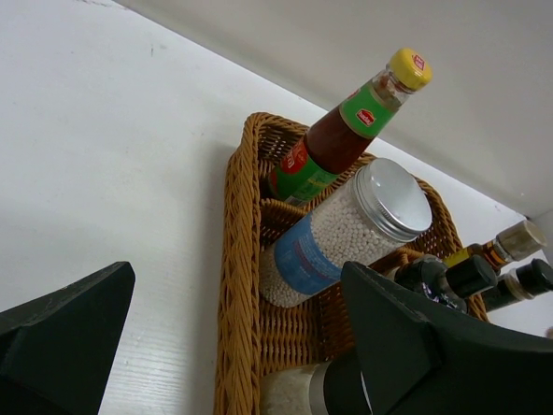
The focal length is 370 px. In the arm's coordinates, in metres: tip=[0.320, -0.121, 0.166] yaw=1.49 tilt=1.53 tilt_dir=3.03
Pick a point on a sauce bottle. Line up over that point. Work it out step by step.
Sauce bottle: at (335, 140)
Going straight down, the gripper lands at: (136, 367)
Gap right in the image ≈ 0.108 m
Gap up in the image ≈ 0.171 m
Image right, in the arm's axes = (cos(yaw), sin(yaw)) = (cos(1.49), sin(1.49)) = (0.081, 0.997)
Image up, in the arm's axes = (-sin(yaw), cos(yaw)) = (-0.997, 0.081)
Move = gap right · image right + gap up · image up = 0.108 · (0.081, 0.997) + 0.171 · (-0.997, 0.081) = (-0.162, 0.122) m
Target = tip + move = (0.320, -0.121) + (-0.162, 0.122) = (0.158, 0.001) m
Distance to move = √((-0.162)² + 0.122²) = 0.203 m
Lined up before moving (within 0.02 m)? 0.203 ≥ 0.02, so no
